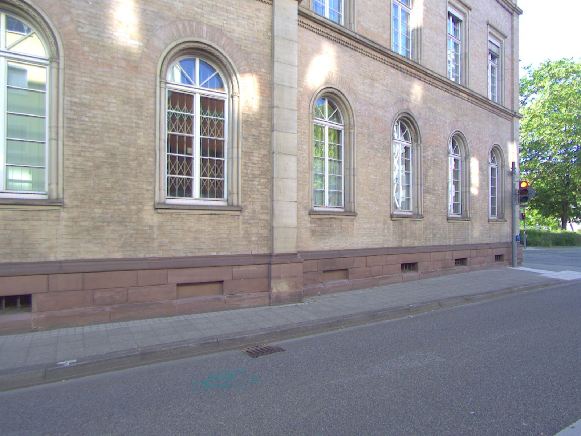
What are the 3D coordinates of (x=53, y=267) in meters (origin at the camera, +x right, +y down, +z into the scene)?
(-3.47, 0.70, 5.06)

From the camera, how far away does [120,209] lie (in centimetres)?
558

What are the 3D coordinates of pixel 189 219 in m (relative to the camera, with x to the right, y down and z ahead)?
(-1.77, 0.03, 6.15)

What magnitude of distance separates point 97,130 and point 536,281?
37.7 ft

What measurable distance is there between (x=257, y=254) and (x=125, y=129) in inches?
122

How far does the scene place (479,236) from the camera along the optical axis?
13360mm

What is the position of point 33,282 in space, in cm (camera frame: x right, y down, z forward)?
(-363, 88, 489)

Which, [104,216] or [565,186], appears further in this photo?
[565,186]

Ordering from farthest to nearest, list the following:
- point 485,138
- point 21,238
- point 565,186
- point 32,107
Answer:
1. point 565,186
2. point 485,138
3. point 32,107
4. point 21,238

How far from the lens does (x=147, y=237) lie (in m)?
5.80

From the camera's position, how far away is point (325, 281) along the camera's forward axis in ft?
26.7

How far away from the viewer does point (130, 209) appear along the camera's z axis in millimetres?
5651

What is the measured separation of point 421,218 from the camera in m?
10.9

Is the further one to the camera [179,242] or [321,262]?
[321,262]

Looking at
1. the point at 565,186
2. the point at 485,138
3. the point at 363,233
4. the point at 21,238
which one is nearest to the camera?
the point at 21,238

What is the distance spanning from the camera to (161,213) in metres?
5.92

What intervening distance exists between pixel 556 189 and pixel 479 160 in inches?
1370

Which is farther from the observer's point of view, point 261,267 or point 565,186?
point 565,186

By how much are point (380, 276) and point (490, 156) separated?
8.65 metres

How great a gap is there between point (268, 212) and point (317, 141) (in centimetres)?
272

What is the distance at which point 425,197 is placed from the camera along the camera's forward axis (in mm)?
10942

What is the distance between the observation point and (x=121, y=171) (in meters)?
5.60

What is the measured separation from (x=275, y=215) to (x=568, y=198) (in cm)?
4349
